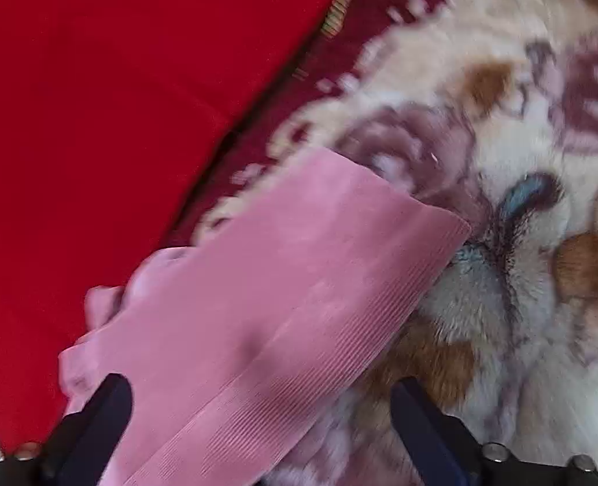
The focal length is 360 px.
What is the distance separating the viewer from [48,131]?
1.193 ft

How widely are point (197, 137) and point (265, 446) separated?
1.012ft

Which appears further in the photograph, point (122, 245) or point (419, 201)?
point (122, 245)

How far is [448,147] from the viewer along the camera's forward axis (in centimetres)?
17.2

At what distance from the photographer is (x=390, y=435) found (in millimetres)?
130

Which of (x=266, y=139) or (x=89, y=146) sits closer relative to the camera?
(x=266, y=139)

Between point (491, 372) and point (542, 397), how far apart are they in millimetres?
24

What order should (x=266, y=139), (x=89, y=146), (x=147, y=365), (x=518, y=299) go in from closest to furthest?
(x=518, y=299) < (x=147, y=365) < (x=266, y=139) < (x=89, y=146)

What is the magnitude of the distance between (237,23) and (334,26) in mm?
101

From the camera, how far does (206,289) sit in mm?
203

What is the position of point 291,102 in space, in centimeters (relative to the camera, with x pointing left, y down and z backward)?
(0.5, -12.8, -30.7)

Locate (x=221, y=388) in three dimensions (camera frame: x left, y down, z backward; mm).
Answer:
(38, 73, -165)

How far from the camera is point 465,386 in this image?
120 mm

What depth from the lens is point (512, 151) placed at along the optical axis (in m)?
0.144

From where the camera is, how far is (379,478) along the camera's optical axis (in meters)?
0.124

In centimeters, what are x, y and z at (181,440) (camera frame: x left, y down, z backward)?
(6.1, 10.5, -16.1)

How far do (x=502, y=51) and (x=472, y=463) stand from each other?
219 mm

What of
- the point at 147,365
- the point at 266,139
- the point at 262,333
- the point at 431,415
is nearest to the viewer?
the point at 431,415

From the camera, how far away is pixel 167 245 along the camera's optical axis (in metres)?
0.376

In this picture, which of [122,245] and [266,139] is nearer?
[266,139]

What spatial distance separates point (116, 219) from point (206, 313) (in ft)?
0.885

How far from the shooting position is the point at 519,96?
151 mm

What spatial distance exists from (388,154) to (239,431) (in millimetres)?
168
